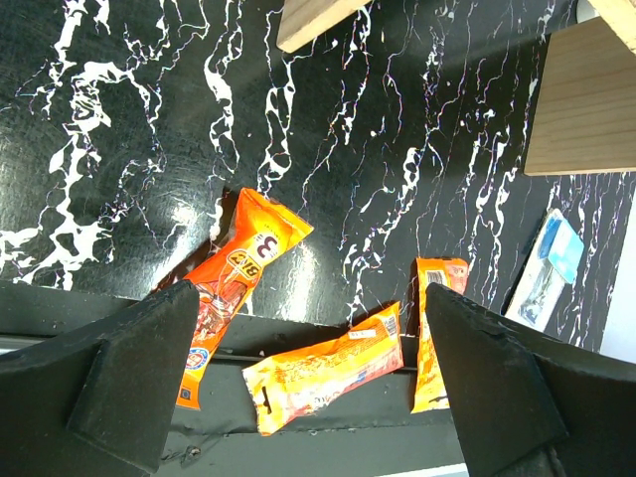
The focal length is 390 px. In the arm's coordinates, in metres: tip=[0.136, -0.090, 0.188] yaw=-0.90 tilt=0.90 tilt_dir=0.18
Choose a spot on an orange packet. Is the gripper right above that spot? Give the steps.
Orange packet: pixel (294, 383)
Where the gripper would land: (195, 244)
Error right in the image ≈ 0.081 m
Error up in the image ≈ -0.127 m
Image right, in the arm's axes = (cos(yaw), sin(yaw)) = (cos(-0.90), sin(-0.90)) = (0.622, -0.783)
Image up, in the arm's axes = (-sin(yaw), cos(yaw)) = (0.783, 0.622)
Move = error right · image right + error up · image up = 0.081 · (0.622, -0.783) + (-0.127) · (0.783, 0.622) = (-0.049, -0.142) m
New position = tip + move = (0.136, -0.090) + (-0.049, -0.142) = (0.087, -0.232) m
Distance to move = √((-0.049)² + (-0.142)²) = 0.150 m
Lined up (within 0.02 m)? 0.150 ≥ 0.02, so no
